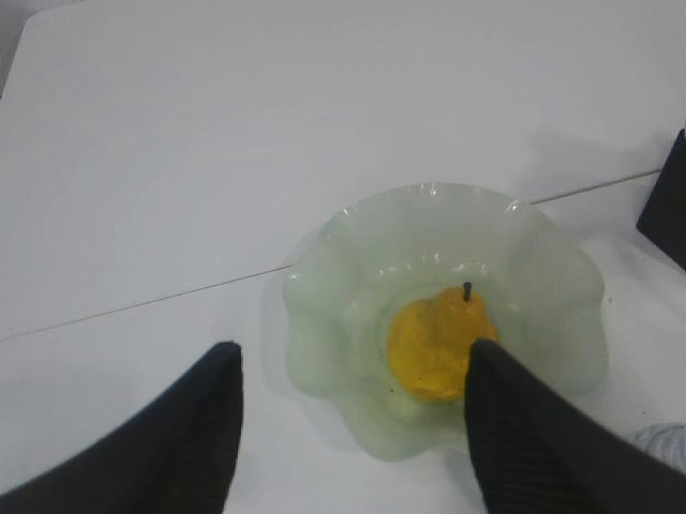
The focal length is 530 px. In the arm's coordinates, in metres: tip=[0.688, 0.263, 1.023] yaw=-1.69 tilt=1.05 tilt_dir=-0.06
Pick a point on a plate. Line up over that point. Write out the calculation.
Plate: pixel (536, 246)
Spot straight below the gripper: below the picture
Offset right in the picture ≈ 0.117 m
Offset up in the picture ≈ 0.191 m
Picture right, in the arm's axes = (cos(yaw), sin(yaw)) = (cos(-1.69), sin(-1.69)) = (-0.119, -0.993)
Picture up, in the arm's axes = (-sin(yaw), cos(yaw)) = (0.993, -0.119)
Move = offset right × picture right + offset up × picture up = 0.117 × (-0.119, -0.993) + 0.191 × (0.993, -0.119) = (0.176, -0.139) m
Target = tip + move = (0.688, 0.263) + (0.176, -0.139) = (0.864, 0.124) m
Length of the move = √(0.176² + (-0.139)²) = 0.224 m
Lined up before moving (within 0.02 m)? 0.224 ≥ 0.02, so no
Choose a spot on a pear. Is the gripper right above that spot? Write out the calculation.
Pear: pixel (437, 343)
Spot straight below the gripper: below the picture
Offset right in the picture ≈ 0.036 m
Offset up in the picture ≈ 0.104 m
Picture right, in the arm's axes = (cos(yaw), sin(yaw)) = (cos(-1.69), sin(-1.69)) = (-0.119, -0.993)
Picture up, in the arm's axes = (-sin(yaw), cos(yaw)) = (0.993, -0.119)
Move = offset right × picture right + offset up × picture up = 0.036 × (-0.119, -0.993) + 0.104 × (0.993, -0.119) = (0.099, -0.048) m
Target = tip + move = (0.688, 0.263) + (0.099, -0.048) = (0.787, 0.215) m
Length of the move = √(0.099² + (-0.048)²) = 0.110 m
Lined up (within 0.02 m)? 0.110 ≥ 0.02, so no
